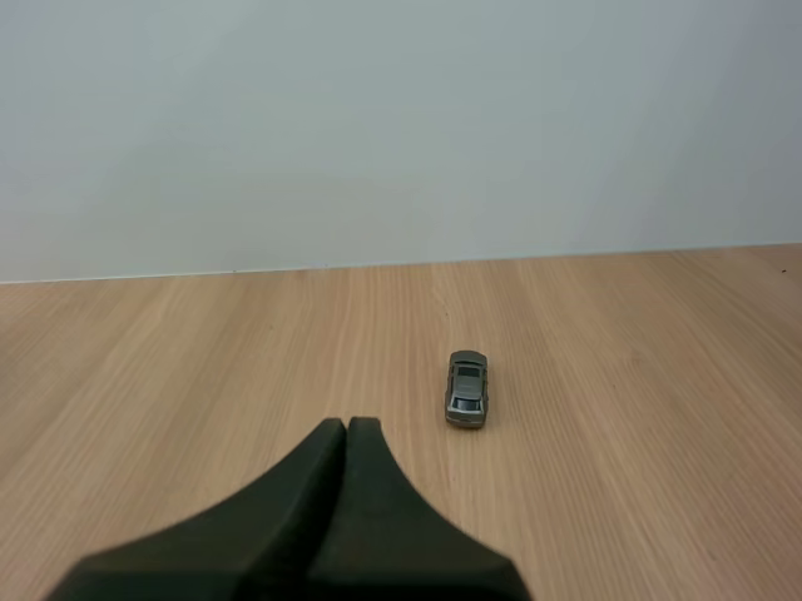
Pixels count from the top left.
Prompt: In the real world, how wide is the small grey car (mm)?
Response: 25

